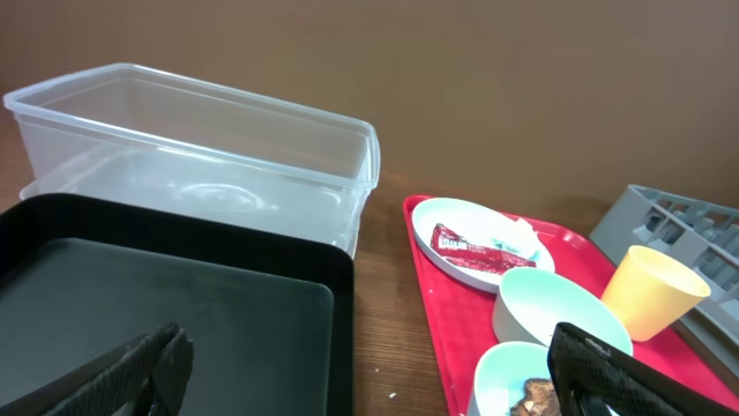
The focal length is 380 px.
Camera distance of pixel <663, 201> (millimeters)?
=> about 602 mm
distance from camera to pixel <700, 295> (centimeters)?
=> about 35.9 cm
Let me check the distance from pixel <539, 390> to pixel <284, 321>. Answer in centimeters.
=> about 20.5 cm
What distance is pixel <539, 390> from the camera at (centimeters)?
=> about 28.0 cm
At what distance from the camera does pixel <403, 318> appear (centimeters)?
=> about 34.7 cm
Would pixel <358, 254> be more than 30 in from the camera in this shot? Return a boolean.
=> false
